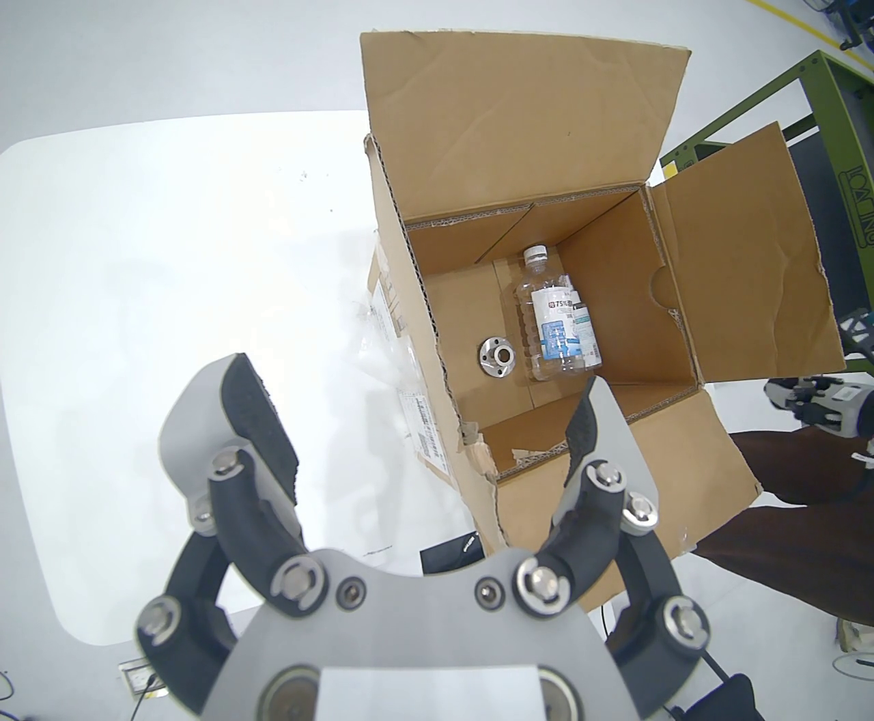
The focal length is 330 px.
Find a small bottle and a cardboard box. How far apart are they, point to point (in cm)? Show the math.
Small bottle: pixel (590, 356), depth ~ 45.1 cm
Cardboard box: pixel (502, 143), depth ~ 26.0 cm
Offset across the image ~ 23.9 cm
Depth offset = 45.1 - 26.0 = 19.1 cm
Total distance = sqrt(offset across the image**2 + depth offset**2) = sqrt(23.9**2 + 19.1**2) = 30.6 cm
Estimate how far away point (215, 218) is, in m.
0.382
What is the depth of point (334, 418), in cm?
40.1
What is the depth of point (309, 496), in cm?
38.8
